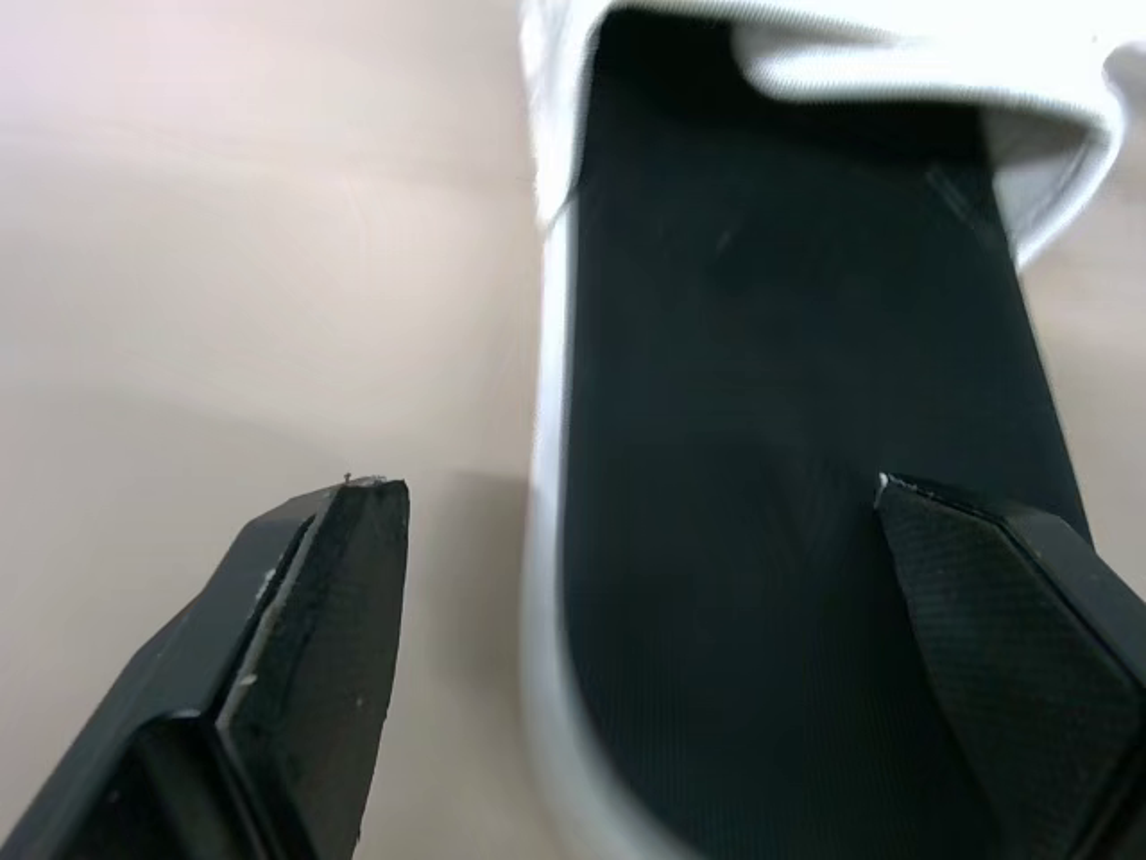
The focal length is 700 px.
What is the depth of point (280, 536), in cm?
6.9
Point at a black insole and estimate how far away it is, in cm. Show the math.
Position in the image: (738, 386)
Edges: (570, 432), (1064, 447)
Apparent span = √((1064 - 570)² + (447 - 432)²) = 494 px
Actual span ≈ 8.0 cm
Depth = focal length × actual span / apparent span = 700 × 8.0 / 494 = 11.3 cm
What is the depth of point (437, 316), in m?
0.127
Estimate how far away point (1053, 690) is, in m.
0.066
